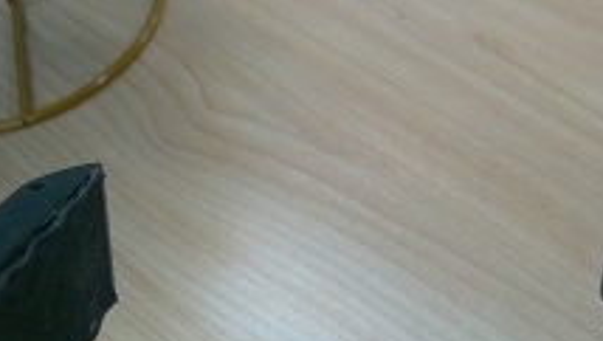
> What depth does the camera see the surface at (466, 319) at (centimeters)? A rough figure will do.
22
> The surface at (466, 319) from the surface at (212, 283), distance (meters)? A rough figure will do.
0.09
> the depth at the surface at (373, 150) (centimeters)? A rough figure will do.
26
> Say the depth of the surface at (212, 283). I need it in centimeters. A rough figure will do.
23
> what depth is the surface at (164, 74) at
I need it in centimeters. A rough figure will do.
28
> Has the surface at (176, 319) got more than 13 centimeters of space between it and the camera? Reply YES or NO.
YES.
